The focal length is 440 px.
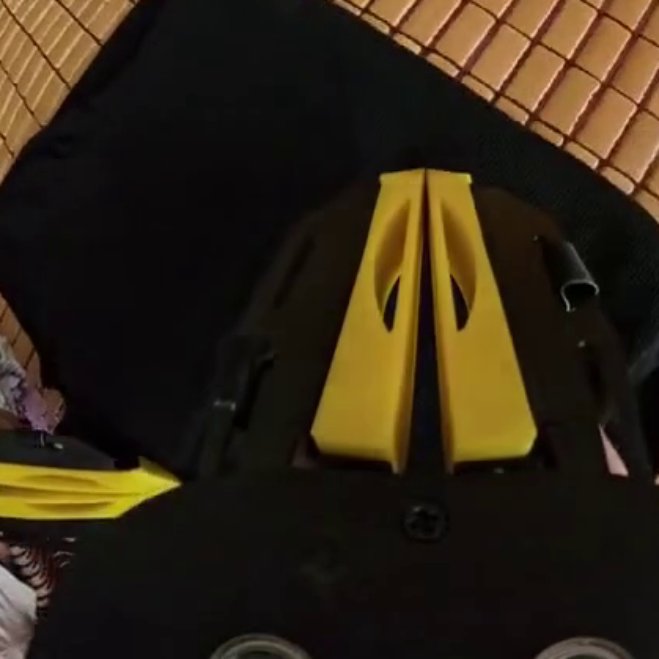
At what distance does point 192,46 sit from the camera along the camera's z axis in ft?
0.695

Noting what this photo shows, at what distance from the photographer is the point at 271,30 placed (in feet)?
0.649

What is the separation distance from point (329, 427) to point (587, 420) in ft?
0.130

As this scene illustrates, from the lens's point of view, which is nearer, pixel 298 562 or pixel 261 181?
pixel 298 562

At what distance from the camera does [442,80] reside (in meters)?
0.175

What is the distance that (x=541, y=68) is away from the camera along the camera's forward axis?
17.8 cm

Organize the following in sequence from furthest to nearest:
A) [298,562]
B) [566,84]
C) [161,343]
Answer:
[161,343] > [566,84] > [298,562]

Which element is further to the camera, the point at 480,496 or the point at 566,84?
the point at 566,84

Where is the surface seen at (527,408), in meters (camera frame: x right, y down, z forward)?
(0.030, 0.014, 0.066)

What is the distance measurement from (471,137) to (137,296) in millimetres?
195

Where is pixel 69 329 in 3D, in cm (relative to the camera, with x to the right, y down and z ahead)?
(-15.9, 1.0, 25.8)

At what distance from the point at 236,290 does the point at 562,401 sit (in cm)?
18.3

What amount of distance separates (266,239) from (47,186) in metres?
0.153

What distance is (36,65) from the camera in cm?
27.3

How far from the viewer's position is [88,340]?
0.255m

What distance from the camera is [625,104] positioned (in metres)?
0.168

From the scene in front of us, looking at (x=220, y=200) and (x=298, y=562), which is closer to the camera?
(x=298, y=562)

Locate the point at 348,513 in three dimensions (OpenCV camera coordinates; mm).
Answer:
(2, 24, 57)

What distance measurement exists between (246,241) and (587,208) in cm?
16.3

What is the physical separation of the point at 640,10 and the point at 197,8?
261mm

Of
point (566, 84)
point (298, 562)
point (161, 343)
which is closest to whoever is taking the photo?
point (298, 562)

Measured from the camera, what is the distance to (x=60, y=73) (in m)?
0.264

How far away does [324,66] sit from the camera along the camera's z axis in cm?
19.3
